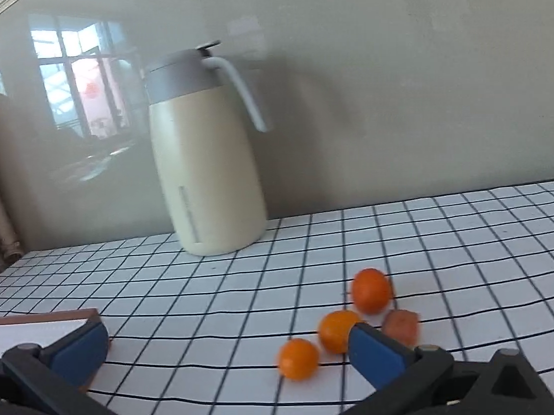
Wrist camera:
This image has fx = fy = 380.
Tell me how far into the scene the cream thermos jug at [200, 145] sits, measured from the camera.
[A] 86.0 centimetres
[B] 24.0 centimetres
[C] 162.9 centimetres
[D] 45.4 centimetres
D

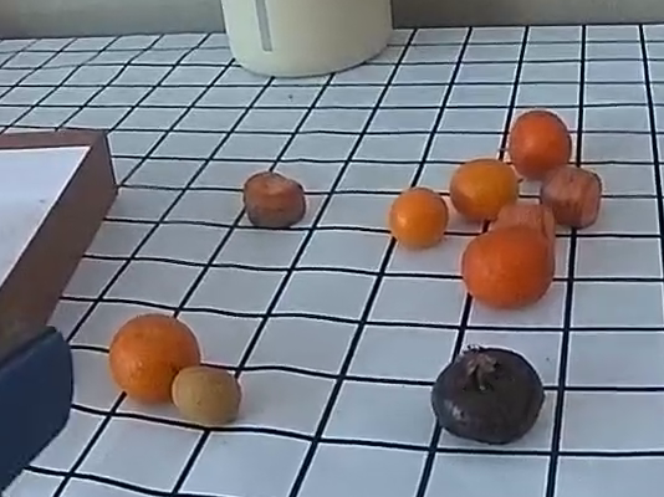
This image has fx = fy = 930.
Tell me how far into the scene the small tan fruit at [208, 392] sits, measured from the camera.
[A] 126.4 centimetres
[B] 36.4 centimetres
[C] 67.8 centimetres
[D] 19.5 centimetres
B

